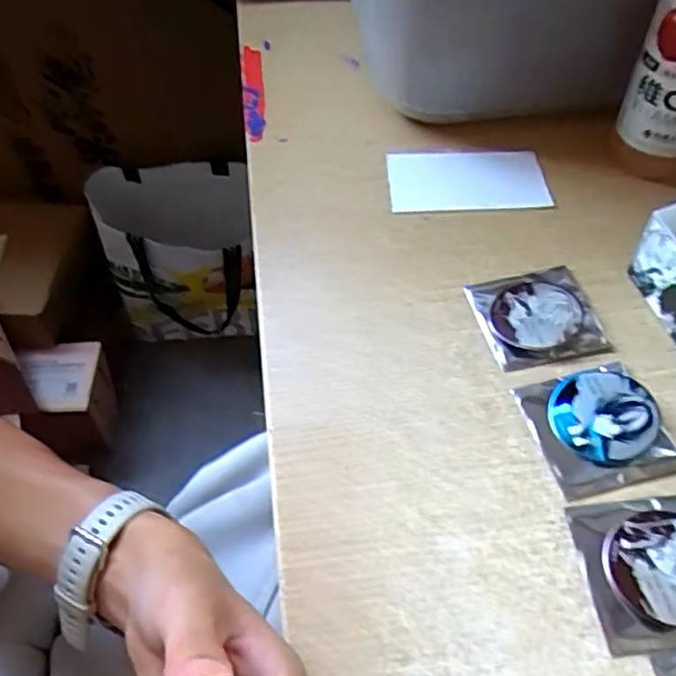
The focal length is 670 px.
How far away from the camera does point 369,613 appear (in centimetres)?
32.5

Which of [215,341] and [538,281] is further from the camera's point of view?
[215,341]

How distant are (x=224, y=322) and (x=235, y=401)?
18.0cm

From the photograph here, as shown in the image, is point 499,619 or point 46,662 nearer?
point 499,619

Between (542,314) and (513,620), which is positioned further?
(542,314)

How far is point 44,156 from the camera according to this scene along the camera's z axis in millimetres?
1353

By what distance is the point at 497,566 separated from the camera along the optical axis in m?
0.34

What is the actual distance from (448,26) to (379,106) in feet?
0.71

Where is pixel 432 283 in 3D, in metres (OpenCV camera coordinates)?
(0.064, -0.037, 0.454)

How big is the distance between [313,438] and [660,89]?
312mm

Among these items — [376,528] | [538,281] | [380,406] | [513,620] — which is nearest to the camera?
[513,620]

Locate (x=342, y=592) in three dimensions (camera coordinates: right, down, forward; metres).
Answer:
(0.002, 0.124, 0.332)

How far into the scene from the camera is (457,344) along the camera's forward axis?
41.8cm

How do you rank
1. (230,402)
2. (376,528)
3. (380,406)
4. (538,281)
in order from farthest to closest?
(230,402) > (538,281) > (380,406) > (376,528)

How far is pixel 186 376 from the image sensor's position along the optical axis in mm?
1516

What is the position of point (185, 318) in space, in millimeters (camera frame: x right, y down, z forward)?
(-313, -40, 1360)

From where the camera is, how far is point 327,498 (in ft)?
1.19

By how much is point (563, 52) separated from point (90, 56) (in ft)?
3.06

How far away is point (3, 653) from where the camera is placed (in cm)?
40.7

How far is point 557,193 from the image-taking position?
0.52m

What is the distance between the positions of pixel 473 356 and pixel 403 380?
0.05m

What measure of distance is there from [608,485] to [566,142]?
0.939 ft

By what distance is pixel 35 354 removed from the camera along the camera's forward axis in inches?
46.76
